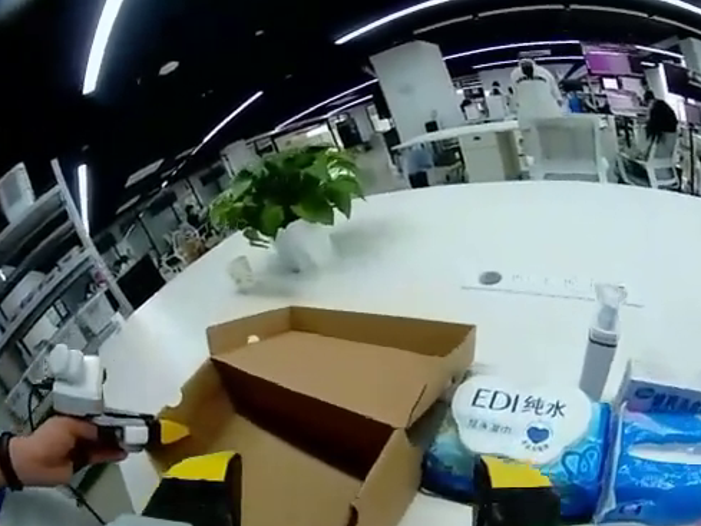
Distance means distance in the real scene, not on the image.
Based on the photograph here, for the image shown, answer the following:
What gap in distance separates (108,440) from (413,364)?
0.355 metres

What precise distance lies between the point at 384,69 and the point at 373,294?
547.5cm

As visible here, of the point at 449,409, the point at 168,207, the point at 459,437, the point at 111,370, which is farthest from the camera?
the point at 168,207

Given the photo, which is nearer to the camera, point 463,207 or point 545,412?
point 545,412

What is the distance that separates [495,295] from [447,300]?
7.3cm

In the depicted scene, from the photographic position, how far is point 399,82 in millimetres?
4669

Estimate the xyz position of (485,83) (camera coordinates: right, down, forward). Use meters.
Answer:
(2.369, -3.412, 4.462)

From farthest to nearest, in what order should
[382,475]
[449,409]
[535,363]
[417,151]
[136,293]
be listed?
1. [417,151]
2. [136,293]
3. [535,363]
4. [449,409]
5. [382,475]

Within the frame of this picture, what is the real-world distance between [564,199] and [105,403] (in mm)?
1317

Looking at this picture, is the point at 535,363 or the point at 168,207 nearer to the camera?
the point at 535,363

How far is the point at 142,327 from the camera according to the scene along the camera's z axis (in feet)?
3.166

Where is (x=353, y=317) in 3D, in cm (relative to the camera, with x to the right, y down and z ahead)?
(0.4, 7.2, 39.4)

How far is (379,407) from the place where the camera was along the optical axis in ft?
0.696

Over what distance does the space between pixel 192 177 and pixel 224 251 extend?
16.694ft

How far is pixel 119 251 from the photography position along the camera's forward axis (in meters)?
4.696

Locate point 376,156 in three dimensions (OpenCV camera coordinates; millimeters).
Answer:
(472, -2031, 5500)

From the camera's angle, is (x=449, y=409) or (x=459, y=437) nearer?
(x=459, y=437)

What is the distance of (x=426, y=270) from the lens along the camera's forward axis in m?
0.540

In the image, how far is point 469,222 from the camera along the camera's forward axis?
66.5cm

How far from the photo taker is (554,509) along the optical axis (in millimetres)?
48

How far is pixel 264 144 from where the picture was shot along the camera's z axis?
5.812m

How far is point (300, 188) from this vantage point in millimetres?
657

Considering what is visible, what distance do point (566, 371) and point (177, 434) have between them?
1.495 ft
